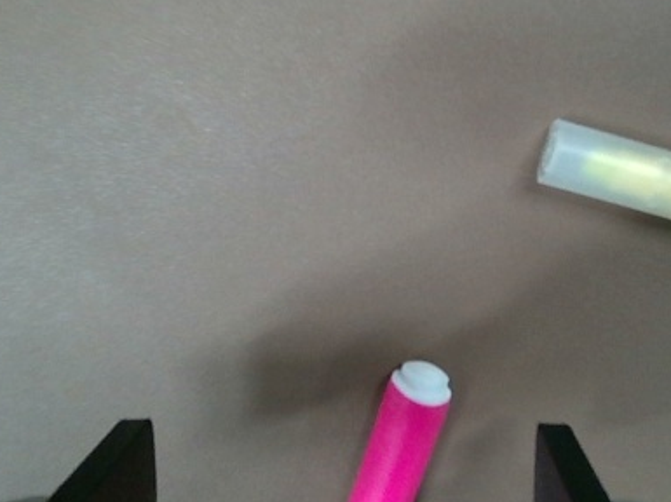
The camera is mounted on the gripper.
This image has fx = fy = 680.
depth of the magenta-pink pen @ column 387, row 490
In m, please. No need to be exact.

approx. 0.18 metres

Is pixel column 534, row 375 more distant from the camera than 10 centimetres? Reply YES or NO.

YES

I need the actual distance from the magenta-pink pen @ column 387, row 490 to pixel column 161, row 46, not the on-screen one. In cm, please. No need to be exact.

approx. 13 centimetres

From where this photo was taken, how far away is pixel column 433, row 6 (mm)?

approx. 157 millimetres

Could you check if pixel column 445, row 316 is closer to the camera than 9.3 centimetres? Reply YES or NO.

NO

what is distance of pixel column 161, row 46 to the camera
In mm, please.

approx. 168 millimetres

